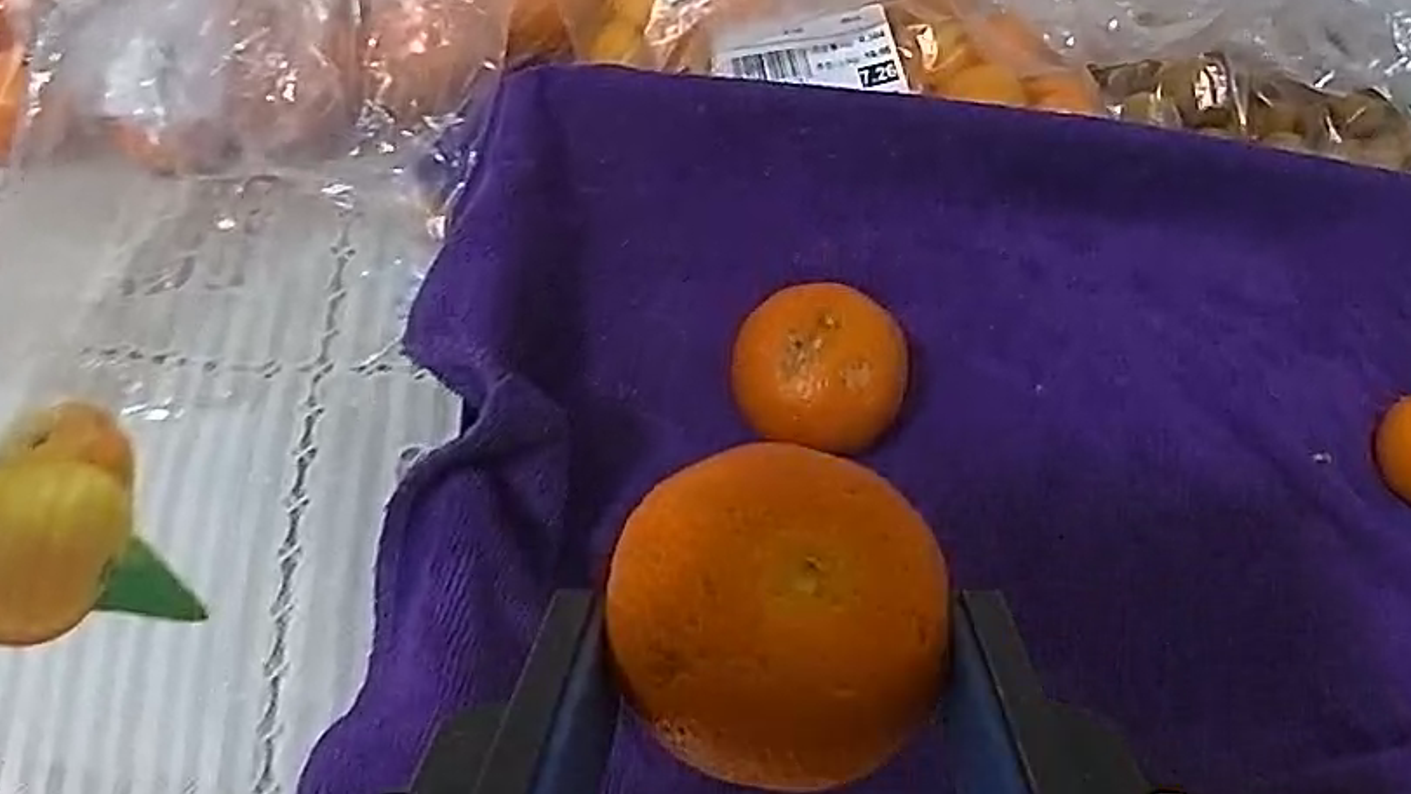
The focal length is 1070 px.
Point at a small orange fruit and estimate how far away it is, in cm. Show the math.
Location: (816, 354)
Endpoints: (734, 345), (905, 384)
Size in pixels = √((905 − 734)² + (384 − 345)²) = 175 px
Real size ≈ 4.0 cm
Depth = focal length × real size / size in pixels = 1070 × 4.0 / 175 = 24.5 cm
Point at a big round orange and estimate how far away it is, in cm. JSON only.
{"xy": [778, 589], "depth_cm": 10.8}
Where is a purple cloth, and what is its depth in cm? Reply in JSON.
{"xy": [1164, 338], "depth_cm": 30.5}
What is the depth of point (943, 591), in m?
0.117
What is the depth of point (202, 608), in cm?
20.4
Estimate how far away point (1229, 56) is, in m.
0.357
